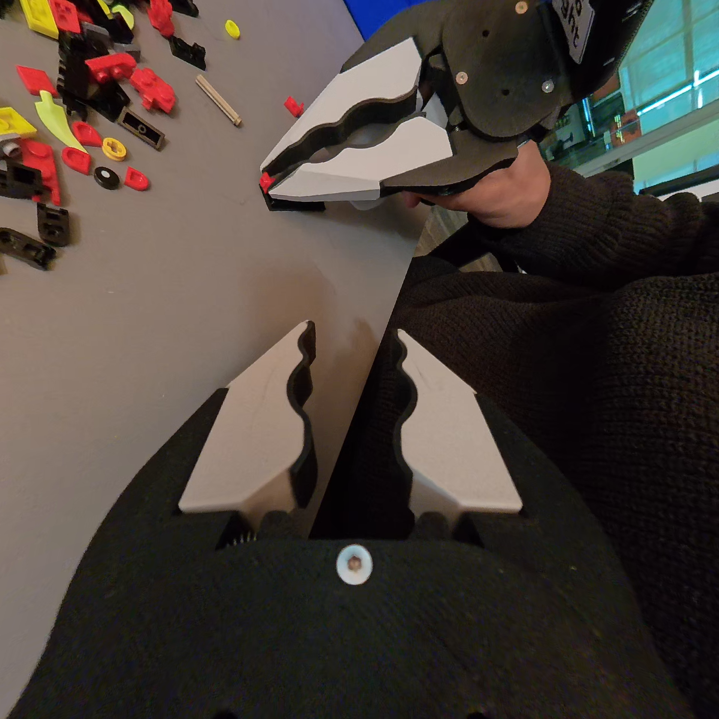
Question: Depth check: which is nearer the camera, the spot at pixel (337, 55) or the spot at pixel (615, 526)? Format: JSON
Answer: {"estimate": "spot at pixel (615, 526)"}

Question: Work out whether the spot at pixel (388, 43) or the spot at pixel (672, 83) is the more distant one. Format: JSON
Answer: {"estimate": "spot at pixel (672, 83)"}

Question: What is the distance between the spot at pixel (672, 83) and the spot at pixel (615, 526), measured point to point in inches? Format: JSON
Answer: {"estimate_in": 256.7}

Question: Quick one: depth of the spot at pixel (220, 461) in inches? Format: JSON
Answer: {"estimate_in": 2.8}

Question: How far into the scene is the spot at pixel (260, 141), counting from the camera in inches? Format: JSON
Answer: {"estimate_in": 7.3}

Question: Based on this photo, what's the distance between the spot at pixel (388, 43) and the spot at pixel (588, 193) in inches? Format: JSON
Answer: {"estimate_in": 7.8}

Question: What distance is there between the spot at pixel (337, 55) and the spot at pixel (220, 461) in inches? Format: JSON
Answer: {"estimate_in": 13.5}

